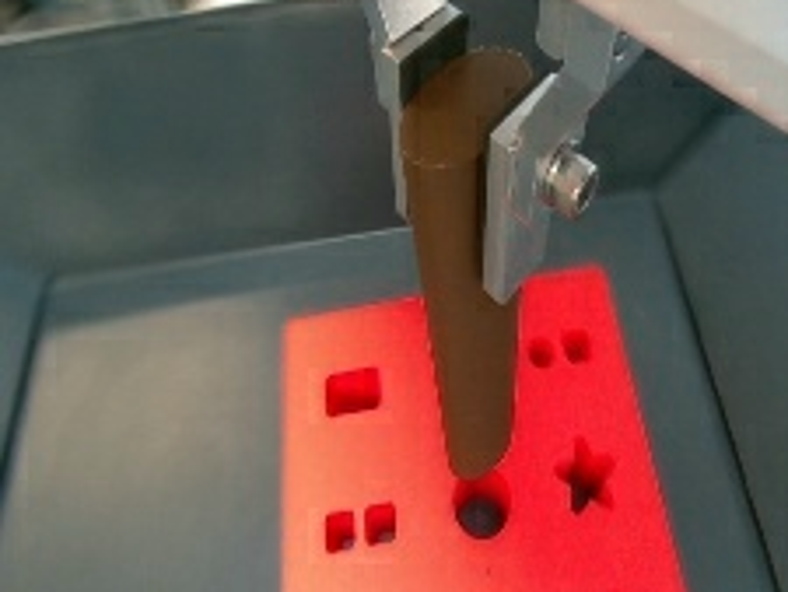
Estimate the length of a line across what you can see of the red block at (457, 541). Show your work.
Real span ~ 23.0 cm
Endpoints: (281, 571), (664, 506)
Span in the image = sqrt((664 - 281)**2 + (571 - 506)**2) = 388 px
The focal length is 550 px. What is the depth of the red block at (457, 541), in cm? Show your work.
Depth = focal length * real span / span in the image = 550 * 23.0 / 388 = 32.6 cm
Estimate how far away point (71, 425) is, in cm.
41.4
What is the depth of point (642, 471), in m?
0.336
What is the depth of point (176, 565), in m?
0.373
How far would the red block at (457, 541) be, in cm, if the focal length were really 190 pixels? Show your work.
Depth = focal length * real span / span in the image = 190 * 23.0 / 388 = 11.3 cm
